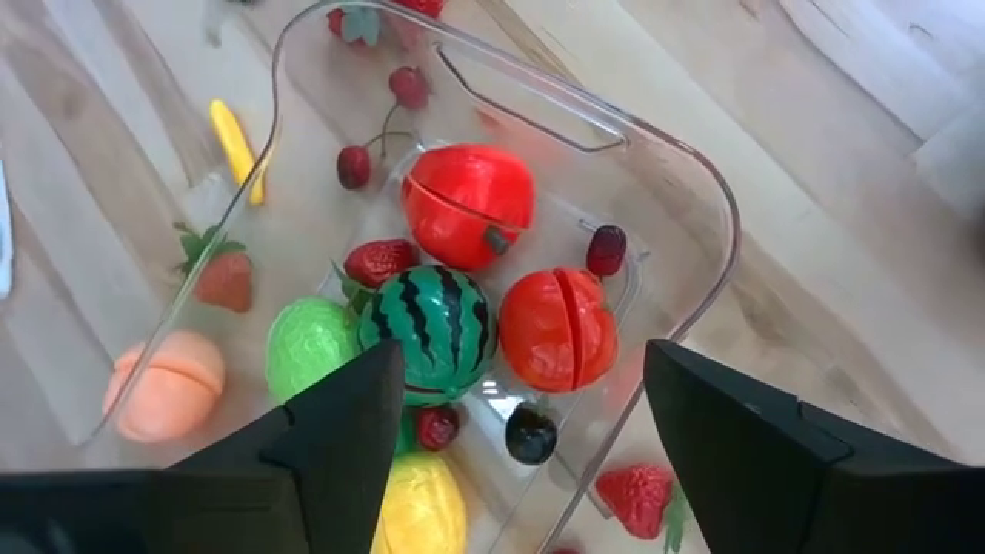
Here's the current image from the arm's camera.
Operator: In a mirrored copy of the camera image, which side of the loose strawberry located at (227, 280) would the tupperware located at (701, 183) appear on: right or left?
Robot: left
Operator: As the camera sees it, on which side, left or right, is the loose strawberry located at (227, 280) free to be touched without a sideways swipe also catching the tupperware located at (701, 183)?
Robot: left
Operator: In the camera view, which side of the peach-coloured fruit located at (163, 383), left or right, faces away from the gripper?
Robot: left
